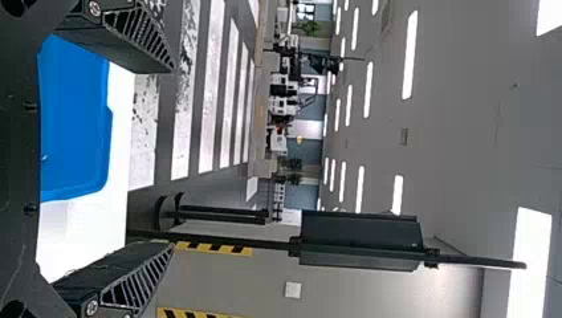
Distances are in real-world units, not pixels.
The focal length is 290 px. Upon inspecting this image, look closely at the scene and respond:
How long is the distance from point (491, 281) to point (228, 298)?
6.753 feet

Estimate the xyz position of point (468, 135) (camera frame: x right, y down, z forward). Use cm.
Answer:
(170.3, -19.8, 259.6)

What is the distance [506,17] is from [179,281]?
3388 millimetres

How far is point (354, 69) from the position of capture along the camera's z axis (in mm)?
7772

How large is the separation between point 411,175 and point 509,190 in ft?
5.56

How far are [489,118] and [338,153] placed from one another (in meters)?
6.88

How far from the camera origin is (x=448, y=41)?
3.06 meters

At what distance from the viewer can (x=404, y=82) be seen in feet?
13.74

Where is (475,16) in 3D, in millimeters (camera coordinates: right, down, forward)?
(1790, -1306, 2628)

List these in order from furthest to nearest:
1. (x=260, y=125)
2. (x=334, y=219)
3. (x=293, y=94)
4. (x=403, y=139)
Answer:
(x=293, y=94) → (x=260, y=125) → (x=403, y=139) → (x=334, y=219)

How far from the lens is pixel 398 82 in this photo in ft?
14.71

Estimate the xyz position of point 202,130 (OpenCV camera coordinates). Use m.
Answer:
(-0.896, -0.304, 3.234)

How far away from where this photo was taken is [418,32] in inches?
151.53

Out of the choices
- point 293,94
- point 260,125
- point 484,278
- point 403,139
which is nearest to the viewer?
point 484,278

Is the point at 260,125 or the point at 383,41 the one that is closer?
the point at 383,41

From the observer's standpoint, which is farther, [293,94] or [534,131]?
[293,94]

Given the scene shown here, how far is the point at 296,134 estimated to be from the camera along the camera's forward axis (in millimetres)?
11210

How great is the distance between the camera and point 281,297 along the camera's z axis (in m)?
2.34

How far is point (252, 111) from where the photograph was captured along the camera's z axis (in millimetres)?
6527

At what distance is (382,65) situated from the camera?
212.36 inches

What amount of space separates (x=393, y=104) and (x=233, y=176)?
9.561 ft

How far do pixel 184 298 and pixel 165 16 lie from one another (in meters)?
2.29
